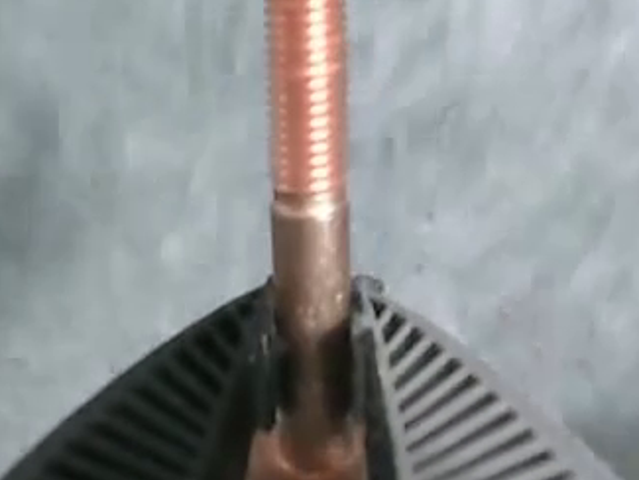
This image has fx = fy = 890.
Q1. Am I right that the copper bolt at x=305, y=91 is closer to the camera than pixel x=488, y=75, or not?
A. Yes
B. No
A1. A.

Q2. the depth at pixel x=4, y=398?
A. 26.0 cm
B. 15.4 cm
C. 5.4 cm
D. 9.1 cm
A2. A.

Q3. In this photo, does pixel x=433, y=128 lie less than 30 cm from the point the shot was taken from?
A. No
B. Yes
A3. B.

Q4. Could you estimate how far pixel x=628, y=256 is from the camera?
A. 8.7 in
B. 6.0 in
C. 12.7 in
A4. A.

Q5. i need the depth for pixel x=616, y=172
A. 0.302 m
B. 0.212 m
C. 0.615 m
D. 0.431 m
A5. B.

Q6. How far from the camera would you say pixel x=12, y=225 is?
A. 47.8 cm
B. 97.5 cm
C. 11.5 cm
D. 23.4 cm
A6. D.

